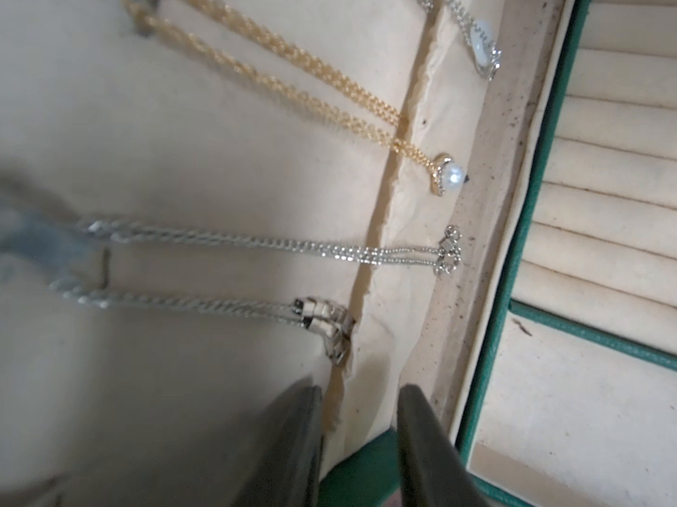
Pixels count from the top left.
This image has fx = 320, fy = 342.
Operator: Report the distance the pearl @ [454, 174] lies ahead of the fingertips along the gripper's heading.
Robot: about 5.9 centimeters
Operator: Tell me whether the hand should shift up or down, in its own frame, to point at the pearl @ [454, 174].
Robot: up
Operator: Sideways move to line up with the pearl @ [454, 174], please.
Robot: 3.9 centimeters right
